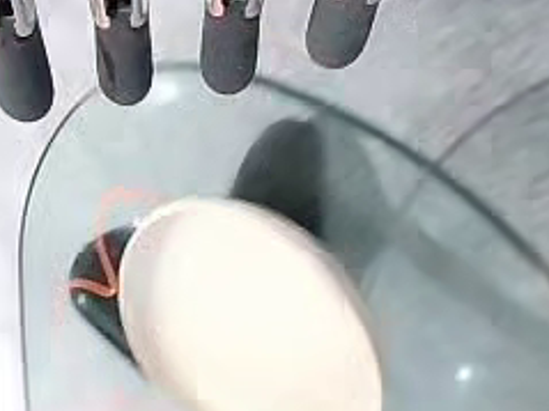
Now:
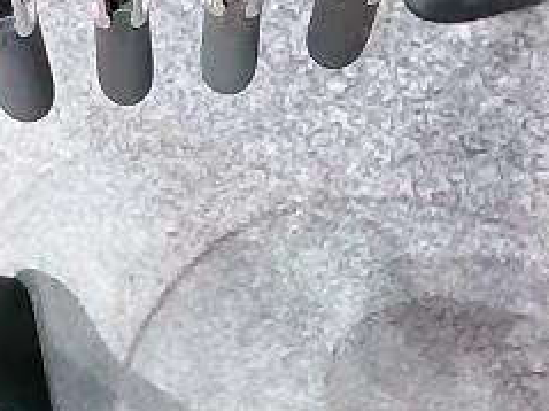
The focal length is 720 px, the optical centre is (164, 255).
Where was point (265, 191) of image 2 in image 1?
out of view
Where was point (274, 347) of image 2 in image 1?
out of view
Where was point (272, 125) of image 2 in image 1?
out of view
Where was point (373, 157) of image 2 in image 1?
out of view
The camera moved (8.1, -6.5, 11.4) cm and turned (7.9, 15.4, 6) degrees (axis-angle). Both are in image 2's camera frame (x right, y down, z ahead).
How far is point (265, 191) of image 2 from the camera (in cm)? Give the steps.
Same point in image 1: out of view, so can't triangulate
Depth ≈ 60.4 cm
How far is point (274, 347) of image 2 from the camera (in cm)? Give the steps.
Same point in image 1: out of view, so can't triangulate
Depth ≈ 66.9 cm
